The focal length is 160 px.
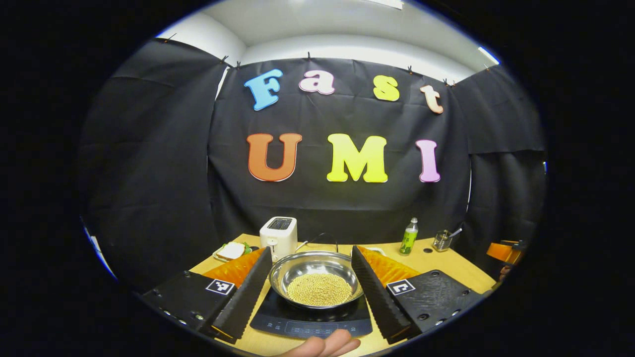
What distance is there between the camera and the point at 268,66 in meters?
0.802

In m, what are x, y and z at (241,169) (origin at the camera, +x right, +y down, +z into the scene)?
(-0.418, -0.074, 0.812)

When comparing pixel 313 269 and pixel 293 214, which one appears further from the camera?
pixel 293 214

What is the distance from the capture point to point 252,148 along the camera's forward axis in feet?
2.668

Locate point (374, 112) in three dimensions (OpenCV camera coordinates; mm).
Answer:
(349, -466, 829)

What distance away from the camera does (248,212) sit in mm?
814

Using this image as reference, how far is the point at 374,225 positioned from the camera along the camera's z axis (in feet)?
2.707

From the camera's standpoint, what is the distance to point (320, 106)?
0.831 meters

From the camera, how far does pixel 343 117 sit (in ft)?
2.760

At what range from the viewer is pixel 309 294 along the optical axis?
28.6cm

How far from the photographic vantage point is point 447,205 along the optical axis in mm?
782

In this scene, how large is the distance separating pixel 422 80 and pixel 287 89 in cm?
105.4

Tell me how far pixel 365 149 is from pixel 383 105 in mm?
368

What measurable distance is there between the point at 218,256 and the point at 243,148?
2.121ft

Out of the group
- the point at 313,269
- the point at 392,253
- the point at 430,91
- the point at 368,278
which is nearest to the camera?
the point at 368,278

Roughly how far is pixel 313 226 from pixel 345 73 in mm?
1117

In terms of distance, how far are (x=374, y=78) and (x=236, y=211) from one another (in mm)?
1312

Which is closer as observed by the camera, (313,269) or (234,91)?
(313,269)

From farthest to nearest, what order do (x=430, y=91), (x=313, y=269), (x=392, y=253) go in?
(x=430, y=91)
(x=392, y=253)
(x=313, y=269)

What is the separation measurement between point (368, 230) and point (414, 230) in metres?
0.324

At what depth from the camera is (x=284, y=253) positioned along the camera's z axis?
1.693ft

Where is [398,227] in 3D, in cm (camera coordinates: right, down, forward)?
(49.3, 31.6, 82.4)
